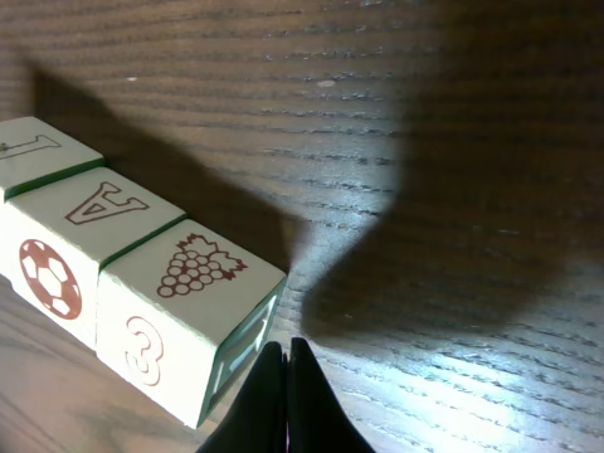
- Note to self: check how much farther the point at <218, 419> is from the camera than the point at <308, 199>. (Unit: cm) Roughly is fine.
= 5
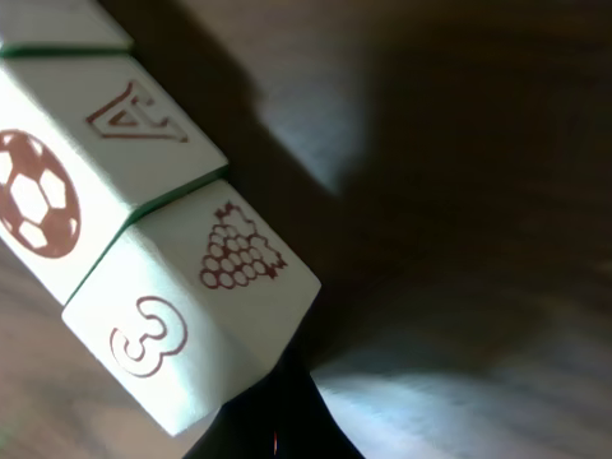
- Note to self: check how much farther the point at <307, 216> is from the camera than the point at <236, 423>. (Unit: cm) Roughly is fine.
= 2
